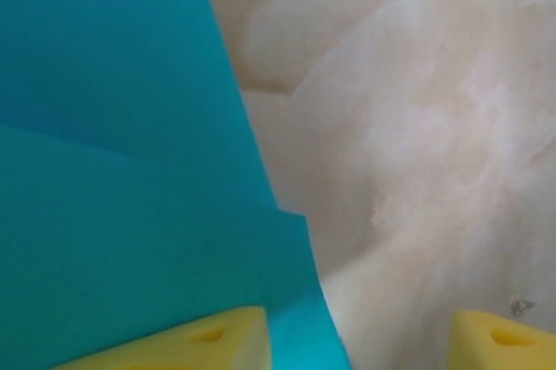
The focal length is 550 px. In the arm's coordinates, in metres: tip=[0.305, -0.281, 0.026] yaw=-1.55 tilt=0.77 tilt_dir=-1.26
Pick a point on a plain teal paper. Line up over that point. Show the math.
Plain teal paper: at (62, 251)
Where the gripper would land: (317, 308)
Offset right in the image ≈ -0.041 m
Offset up in the image ≈ 0.026 m
Image right, in the arm's axes = (cos(yaw), sin(yaw)) = (cos(-1.55), sin(-1.55)) = (0.021, -1.000)
Image up, in the arm's axes = (-sin(yaw), cos(yaw)) = (1.000, 0.021)
Move = offset right × image right + offset up × image up = -0.041 × (0.021, -1.000) + 0.026 × (1.000, 0.021) = (0.025, 0.042) m
Target = tip + move = (0.305, -0.281) + (0.025, 0.042) = (0.330, -0.239) m
Length of the move = √(0.025² + 0.042²) = 0.049 m
Lined up before the move (within 0.02 m)? 0.049 ≥ 0.02, so no
